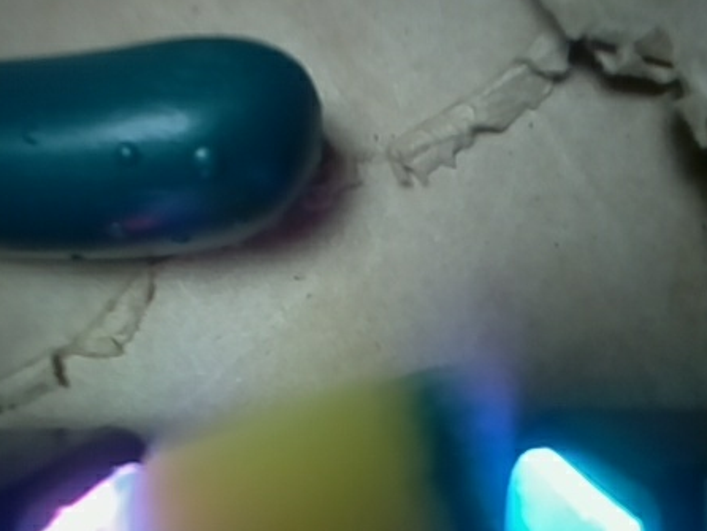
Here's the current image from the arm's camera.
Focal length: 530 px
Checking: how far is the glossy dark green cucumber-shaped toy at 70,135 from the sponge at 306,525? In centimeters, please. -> 5.0 cm
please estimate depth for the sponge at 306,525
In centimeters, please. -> 6.1 cm
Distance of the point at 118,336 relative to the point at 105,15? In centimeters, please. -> 4.7 cm
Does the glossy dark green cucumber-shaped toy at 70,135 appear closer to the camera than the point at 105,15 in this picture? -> yes
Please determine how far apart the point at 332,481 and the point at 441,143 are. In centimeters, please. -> 4.3 cm
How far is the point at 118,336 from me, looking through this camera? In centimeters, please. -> 6.5 cm
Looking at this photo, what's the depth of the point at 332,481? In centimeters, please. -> 6.2 cm
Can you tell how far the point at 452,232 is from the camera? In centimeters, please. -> 6.5 cm
